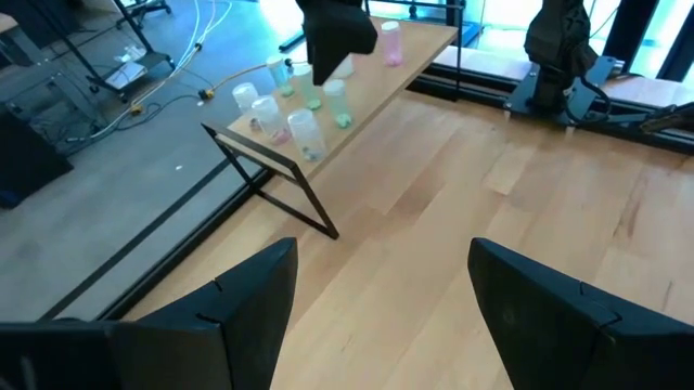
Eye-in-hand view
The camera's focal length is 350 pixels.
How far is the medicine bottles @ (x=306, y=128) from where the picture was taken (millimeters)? Approximately 423 mm.
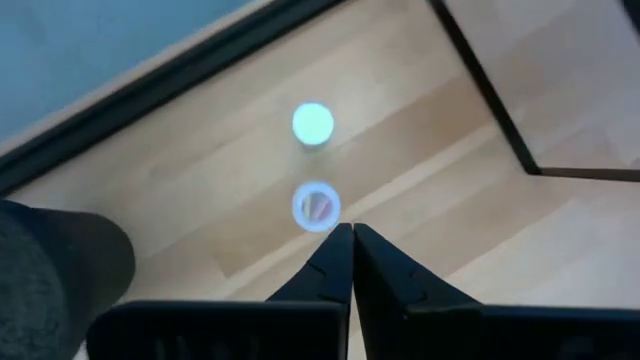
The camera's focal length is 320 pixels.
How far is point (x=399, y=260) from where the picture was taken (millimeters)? Approximately 75 mm.
